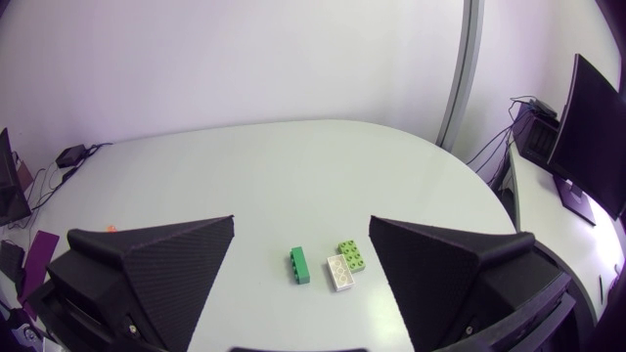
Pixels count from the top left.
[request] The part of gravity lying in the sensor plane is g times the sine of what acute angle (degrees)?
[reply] 49 deg.
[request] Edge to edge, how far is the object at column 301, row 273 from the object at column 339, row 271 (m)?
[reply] 0.036 metres.
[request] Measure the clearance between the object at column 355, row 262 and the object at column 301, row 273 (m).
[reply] 0.069 metres.
